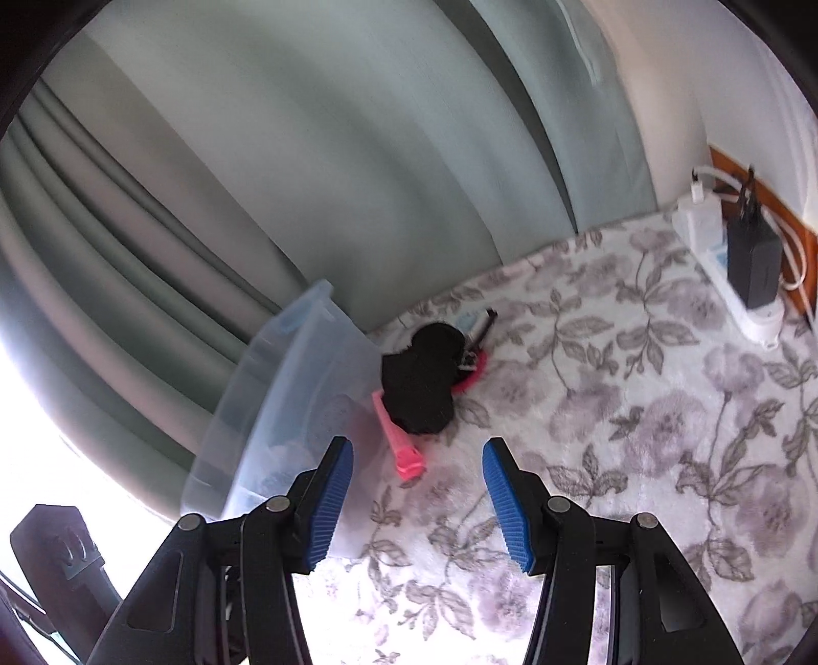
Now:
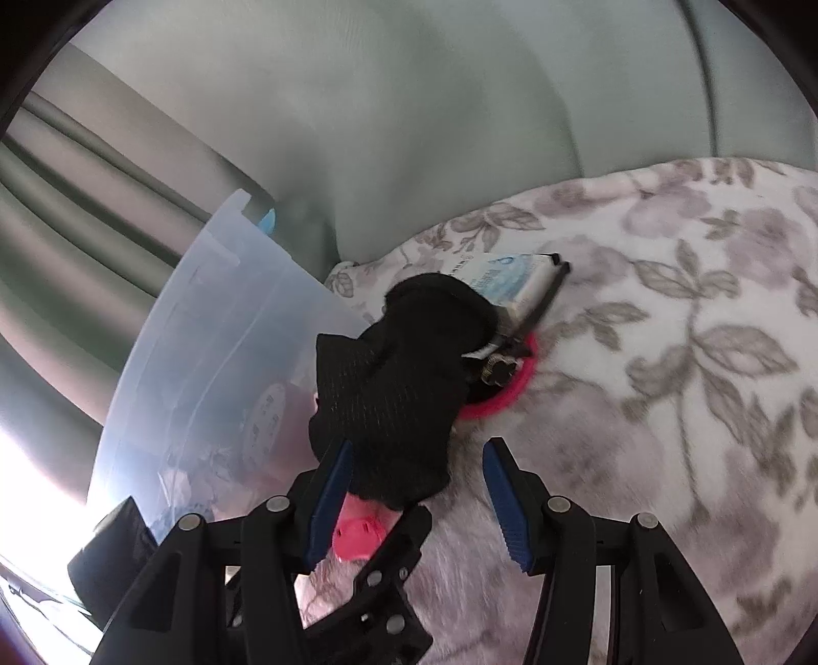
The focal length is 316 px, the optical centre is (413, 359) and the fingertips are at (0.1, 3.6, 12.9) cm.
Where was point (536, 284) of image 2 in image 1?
[481, 323]
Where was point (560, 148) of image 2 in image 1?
[489, 250]
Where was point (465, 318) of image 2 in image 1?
[451, 343]
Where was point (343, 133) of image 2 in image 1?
[372, 247]
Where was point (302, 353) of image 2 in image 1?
[356, 378]
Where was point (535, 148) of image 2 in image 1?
[475, 251]
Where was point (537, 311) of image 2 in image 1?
[482, 335]
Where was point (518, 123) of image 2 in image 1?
[466, 240]
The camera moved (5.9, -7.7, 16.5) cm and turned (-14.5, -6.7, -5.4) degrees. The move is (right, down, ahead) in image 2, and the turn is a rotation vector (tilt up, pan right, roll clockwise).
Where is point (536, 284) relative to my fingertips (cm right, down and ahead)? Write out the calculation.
Match in image 1: (481, 323)
Lens distortion: too large to triangulate
Depth ≈ 14.9 cm
Right of the camera ≈ 6.3 cm
Down from the camera ≈ -3.8 cm
From the fingertips = (right, down, depth) - fingertips = (6.3, -3.8, 14.9) - (0.1, 3.6, 12.9) = (6.2, -7.4, 2.0) cm
Between the fingers? no
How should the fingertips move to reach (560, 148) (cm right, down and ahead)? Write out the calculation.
Match in image 1: (489, 250)
Lens distortion: too large to triangulate
Depth ≈ 16.1 cm
Right of the camera ≈ 10.0 cm
Down from the camera ≈ -14.3 cm
From the fingertips = (right, down, depth) - fingertips = (10.0, -14.3, 16.1) - (0.1, 3.6, 12.9) = (9.9, -17.9, 3.2) cm
Between the fingers? no
